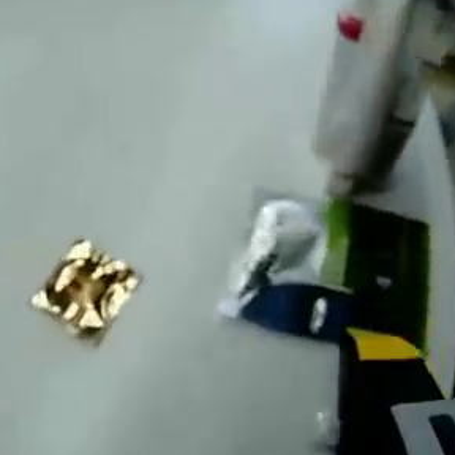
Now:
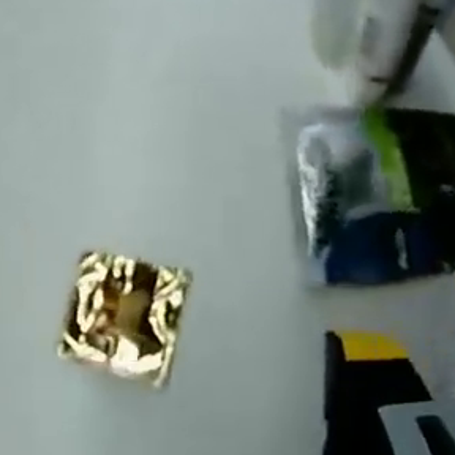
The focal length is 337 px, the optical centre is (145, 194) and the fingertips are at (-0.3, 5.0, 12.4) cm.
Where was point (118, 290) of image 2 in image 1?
[90, 272]
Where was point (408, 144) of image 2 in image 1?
[358, 237]
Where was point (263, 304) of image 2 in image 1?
[185, 316]
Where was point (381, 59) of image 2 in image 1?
[345, 159]
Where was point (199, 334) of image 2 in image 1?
[134, 319]
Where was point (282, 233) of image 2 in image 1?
[221, 273]
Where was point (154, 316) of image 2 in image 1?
[106, 298]
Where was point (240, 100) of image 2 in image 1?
[231, 168]
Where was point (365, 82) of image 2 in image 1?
[334, 176]
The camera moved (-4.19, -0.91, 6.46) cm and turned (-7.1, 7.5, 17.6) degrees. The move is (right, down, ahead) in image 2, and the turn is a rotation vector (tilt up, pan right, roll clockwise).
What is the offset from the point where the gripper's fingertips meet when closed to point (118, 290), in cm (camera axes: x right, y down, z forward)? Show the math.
In image 1: (90, 272)
Lens distortion: small
With the camera's turn undone = (90, 272) rotated by (7.1, -7.5, -17.6) degrees = (66, 251)
Shift in x = 66 - 118 = -52 px
Pixels from centre = 66 - 145 = -79 px
Depth = (focal length * move right - pixels from centre * move ahead) / shift = (337 * (-4.19) - (-79) * 6.46) / (-52) = (-1412.03 - (-510.34)) / (-52) = -901.69 / (-52) = 17.3 cm
Right of the camera ≈ -1.4 cm
Down from the camera ≈ 5.1 cm
Offset = (right, down, depth) - fingertips = (-1.4, 5.1, 17.3) - (-0.3, 5.0, 12.4) = (-1.1, 0.1, 4.9) cm
Would closing now pinch that exact spot? no
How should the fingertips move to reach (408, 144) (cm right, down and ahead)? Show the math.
In image 1: (358, 237)
Lens distortion: too large to triangulate
Estimated depth ≈ 16.9 cm
Right of the camera ≈ 17.2 cm
Down from the camera ≈ -3.3 cm
Offset = (right, down, depth) - fingertips = (17.2, -3.3, 16.9) - (-0.3, 5.0, 12.4) = (17.5, -8.3, 4.5) cm
Would closing now pinch that exact spot? no
